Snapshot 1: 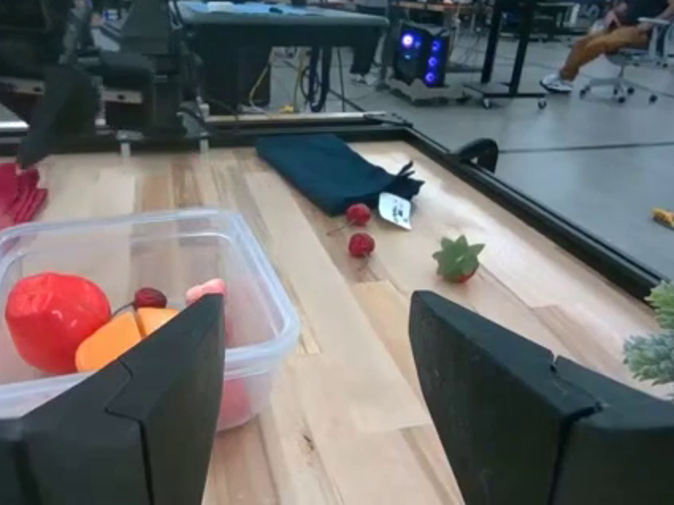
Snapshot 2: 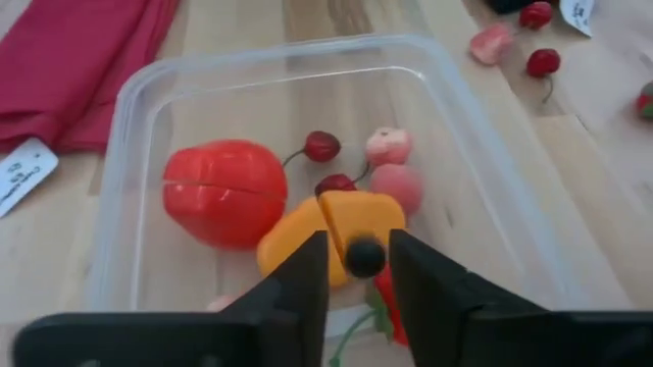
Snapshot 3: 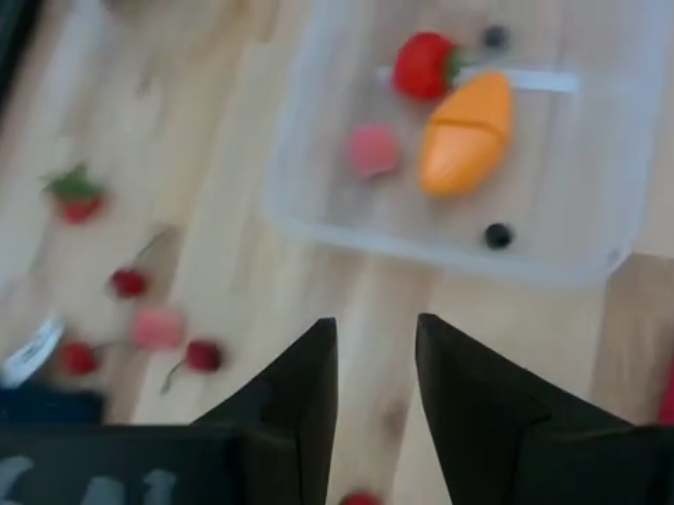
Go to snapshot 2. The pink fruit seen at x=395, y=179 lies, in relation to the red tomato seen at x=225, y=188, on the right side of it in the image.
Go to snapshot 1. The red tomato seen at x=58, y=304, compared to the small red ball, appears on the left side in the image.
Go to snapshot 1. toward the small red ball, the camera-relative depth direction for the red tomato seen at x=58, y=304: farther
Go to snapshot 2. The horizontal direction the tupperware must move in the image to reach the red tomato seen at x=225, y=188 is left.
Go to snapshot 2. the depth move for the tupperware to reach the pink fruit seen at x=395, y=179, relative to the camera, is closer
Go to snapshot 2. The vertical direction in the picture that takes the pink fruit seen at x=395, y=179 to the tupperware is up.
